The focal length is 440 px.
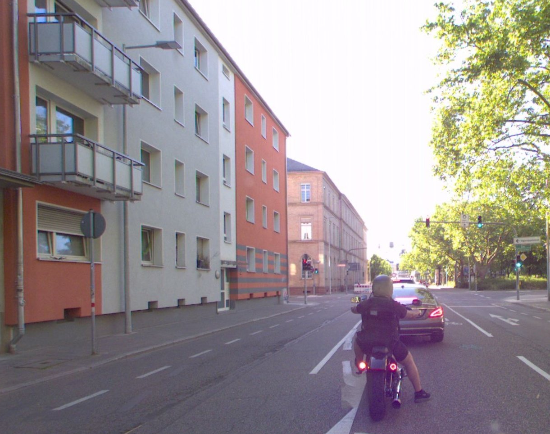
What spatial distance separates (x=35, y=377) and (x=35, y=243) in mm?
3969

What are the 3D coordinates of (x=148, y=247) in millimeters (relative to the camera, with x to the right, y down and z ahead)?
(-4103, 1171, 17079)

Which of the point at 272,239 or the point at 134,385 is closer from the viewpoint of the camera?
the point at 134,385

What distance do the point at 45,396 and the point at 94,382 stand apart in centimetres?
85

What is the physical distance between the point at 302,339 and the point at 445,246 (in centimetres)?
5895

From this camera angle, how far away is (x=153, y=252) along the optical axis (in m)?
17.1

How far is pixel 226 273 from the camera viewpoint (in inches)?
918

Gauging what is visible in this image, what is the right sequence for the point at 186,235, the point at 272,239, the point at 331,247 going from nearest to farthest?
the point at 186,235, the point at 272,239, the point at 331,247

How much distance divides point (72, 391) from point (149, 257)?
9.75 m

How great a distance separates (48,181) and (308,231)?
44.9 meters

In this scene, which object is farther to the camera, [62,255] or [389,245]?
[389,245]

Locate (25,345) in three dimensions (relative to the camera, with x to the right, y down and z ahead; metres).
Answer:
(-5.45, 3.02, 11.71)

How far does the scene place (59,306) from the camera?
12.5 m

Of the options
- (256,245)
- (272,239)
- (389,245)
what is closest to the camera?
(256,245)

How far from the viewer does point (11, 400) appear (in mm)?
7275

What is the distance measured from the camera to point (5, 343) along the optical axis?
11.2m

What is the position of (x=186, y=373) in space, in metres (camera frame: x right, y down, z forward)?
(-1.48, 2.77, 8.22)

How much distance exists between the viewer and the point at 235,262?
71.7 ft

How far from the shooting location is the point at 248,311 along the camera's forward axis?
23.1 m

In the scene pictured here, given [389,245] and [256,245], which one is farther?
[389,245]

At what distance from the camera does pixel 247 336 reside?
1340 centimetres

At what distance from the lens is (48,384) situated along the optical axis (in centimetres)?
835

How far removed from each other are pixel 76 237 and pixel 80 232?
0.34m
